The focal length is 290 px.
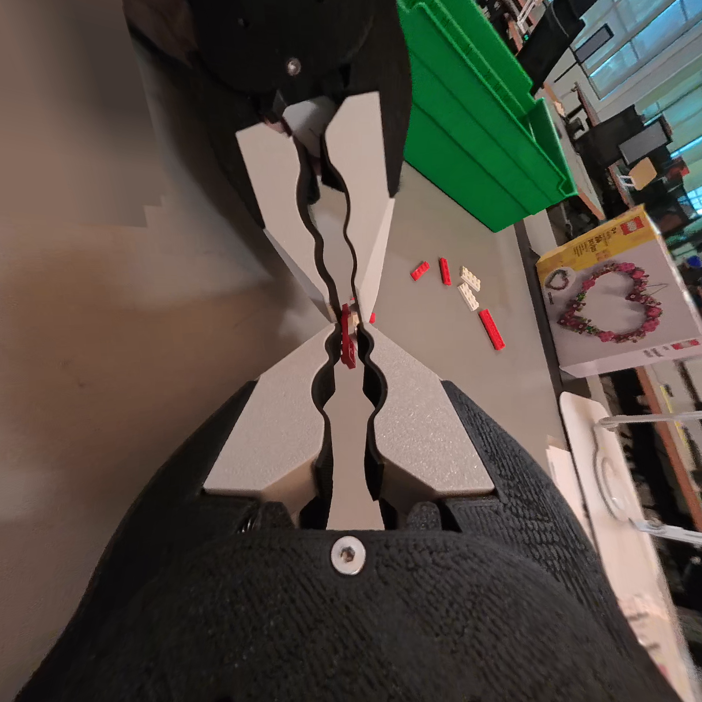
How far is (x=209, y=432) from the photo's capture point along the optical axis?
7.8cm

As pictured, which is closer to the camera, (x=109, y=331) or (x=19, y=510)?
(x=19, y=510)

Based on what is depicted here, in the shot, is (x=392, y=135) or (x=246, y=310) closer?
(x=392, y=135)

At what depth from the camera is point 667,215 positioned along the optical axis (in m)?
3.219

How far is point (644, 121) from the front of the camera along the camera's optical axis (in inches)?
110.33

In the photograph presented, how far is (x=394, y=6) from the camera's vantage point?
0.367 feet

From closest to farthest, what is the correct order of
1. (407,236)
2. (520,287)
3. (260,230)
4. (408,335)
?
1. (260,230)
2. (408,335)
3. (407,236)
4. (520,287)

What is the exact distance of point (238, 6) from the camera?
11.3cm

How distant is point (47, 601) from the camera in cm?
10.2

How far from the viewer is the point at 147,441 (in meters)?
0.132

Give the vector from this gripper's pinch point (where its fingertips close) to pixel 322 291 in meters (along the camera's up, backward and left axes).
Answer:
(0.017, 0.003, 0.014)

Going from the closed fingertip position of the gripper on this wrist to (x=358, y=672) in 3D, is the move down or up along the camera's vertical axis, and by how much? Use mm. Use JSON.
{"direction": "down", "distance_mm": 56}

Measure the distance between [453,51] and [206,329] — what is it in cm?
30.8

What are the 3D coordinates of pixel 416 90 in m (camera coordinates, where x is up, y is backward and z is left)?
(0.249, -0.281, -0.063)

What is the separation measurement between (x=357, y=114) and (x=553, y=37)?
2463 millimetres

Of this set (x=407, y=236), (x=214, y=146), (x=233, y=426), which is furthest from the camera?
(x=407, y=236)

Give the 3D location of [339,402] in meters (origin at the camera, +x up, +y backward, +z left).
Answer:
(-0.034, -0.195, 0.008)

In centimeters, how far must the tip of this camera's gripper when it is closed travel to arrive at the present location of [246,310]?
6.9

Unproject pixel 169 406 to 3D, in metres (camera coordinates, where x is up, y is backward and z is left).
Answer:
(-0.026, -0.141, 0.087)

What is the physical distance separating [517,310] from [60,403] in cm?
45.2

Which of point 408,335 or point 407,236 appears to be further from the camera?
point 407,236

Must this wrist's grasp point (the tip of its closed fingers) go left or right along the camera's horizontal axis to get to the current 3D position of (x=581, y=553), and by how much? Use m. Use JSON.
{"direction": "right", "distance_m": 0.042}

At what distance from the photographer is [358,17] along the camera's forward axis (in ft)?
0.366

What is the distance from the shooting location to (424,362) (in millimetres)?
258

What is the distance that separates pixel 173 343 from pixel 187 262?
5.0 centimetres

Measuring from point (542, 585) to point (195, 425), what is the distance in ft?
0.474

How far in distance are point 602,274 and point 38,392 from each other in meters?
0.573
